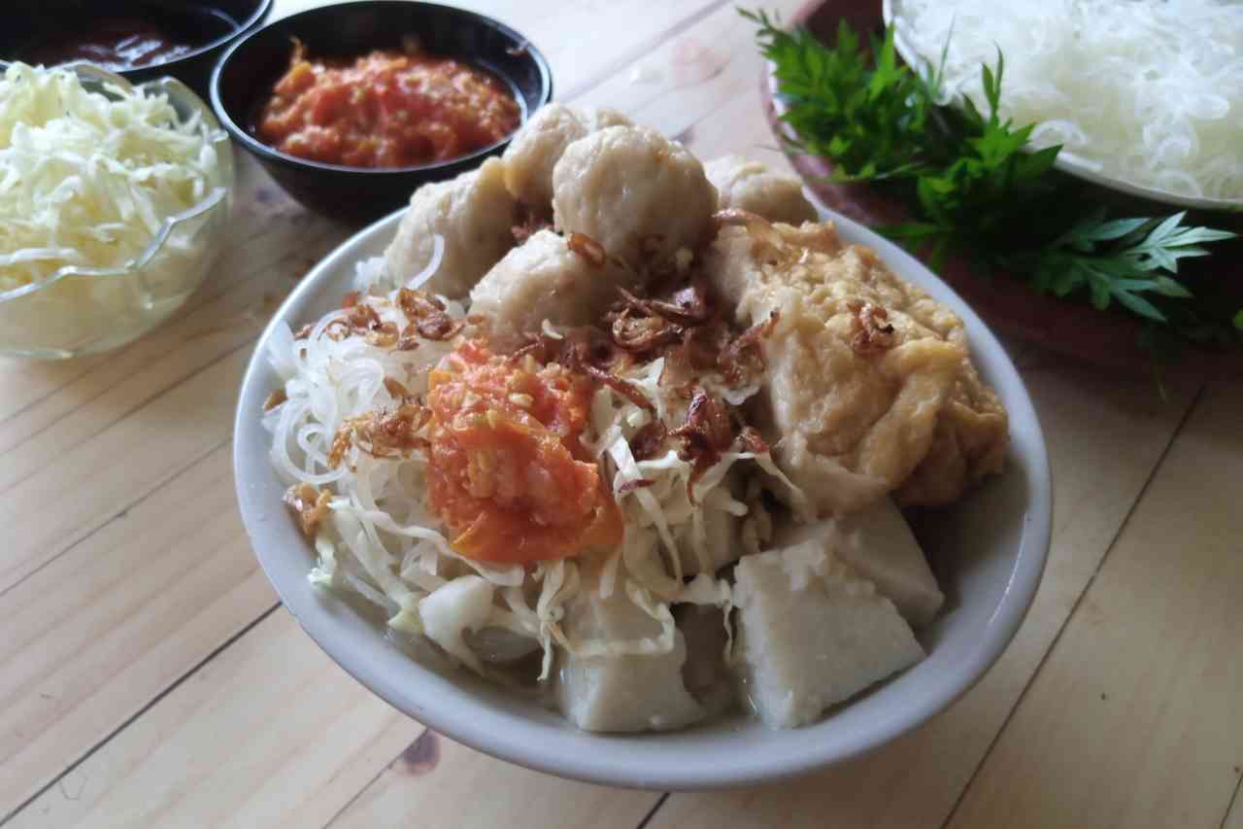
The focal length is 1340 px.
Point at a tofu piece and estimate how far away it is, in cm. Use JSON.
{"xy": [813, 634], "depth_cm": 28.5}
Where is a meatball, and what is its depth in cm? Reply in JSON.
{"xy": [544, 289], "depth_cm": 31.7}
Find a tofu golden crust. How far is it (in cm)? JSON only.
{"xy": [855, 366], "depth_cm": 29.7}
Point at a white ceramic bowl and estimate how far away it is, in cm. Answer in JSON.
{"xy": [719, 748], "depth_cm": 27.4}
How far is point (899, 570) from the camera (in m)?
0.293
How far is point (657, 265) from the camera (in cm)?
33.0
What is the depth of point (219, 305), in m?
0.441
